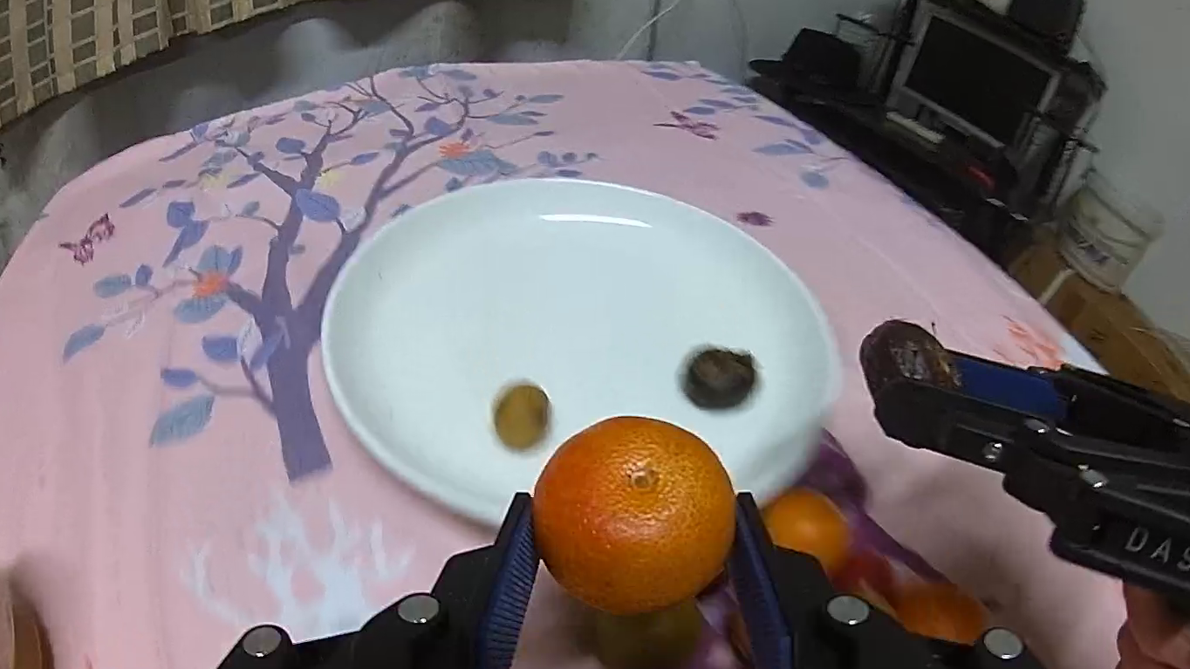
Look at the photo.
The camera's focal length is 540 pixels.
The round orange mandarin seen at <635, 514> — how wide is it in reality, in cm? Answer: roughly 4.2 cm
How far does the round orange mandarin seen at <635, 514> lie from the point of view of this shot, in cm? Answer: roughly 9.8 cm
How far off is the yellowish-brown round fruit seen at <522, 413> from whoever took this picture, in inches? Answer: roughly 8.3 in
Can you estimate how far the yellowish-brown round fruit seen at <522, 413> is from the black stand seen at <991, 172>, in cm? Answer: roughly 115.2 cm
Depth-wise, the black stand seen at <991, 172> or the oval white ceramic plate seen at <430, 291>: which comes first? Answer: the oval white ceramic plate
